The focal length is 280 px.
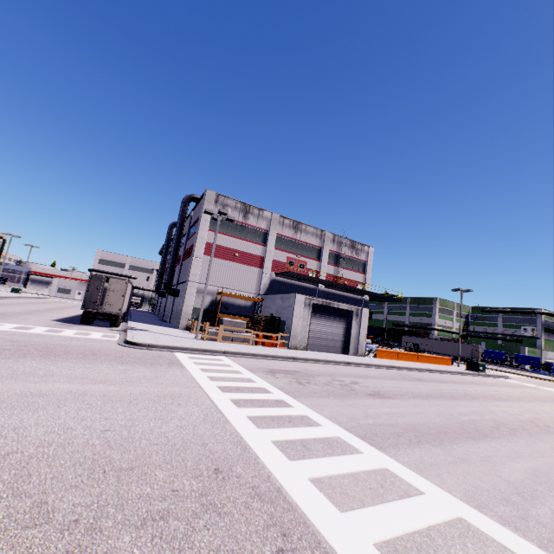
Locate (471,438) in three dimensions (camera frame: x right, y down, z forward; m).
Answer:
(5.63, 4.68, 8.03)

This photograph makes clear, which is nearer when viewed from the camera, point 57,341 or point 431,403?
point 431,403

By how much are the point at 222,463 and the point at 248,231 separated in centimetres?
2868

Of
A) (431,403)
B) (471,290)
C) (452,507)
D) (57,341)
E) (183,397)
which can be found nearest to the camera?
(452,507)

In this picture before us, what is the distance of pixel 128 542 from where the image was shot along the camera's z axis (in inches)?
114

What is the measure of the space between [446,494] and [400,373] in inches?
706

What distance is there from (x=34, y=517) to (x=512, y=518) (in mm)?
6618

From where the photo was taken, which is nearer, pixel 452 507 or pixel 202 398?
pixel 452 507

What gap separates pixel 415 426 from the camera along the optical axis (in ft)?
27.5

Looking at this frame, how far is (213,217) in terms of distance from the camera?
74.0 ft

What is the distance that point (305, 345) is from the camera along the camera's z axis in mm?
24922

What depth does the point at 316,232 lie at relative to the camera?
36344mm

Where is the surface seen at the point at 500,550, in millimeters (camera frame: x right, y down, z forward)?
(2903, 3554, 3594)

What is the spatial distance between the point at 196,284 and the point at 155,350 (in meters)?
14.3

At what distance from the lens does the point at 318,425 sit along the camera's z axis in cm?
719

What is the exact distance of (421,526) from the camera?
383 cm

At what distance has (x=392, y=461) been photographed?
18.8 ft

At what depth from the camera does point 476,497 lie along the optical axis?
4828mm

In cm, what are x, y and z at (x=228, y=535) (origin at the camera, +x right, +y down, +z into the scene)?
(-55, 296, 318)

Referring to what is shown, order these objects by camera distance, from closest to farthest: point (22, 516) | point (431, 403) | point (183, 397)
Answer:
point (22, 516), point (183, 397), point (431, 403)

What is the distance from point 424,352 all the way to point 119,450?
239ft

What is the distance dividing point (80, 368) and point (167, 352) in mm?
5623

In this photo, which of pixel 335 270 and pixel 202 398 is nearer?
pixel 202 398
